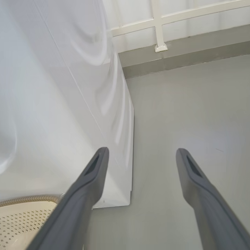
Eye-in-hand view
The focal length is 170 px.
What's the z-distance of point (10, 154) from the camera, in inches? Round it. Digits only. 12
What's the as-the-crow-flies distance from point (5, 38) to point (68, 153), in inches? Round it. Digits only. 7
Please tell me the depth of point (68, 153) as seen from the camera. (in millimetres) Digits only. 279
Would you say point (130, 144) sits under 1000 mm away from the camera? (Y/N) Y.
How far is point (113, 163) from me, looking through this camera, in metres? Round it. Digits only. 0.35
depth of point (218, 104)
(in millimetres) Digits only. 624
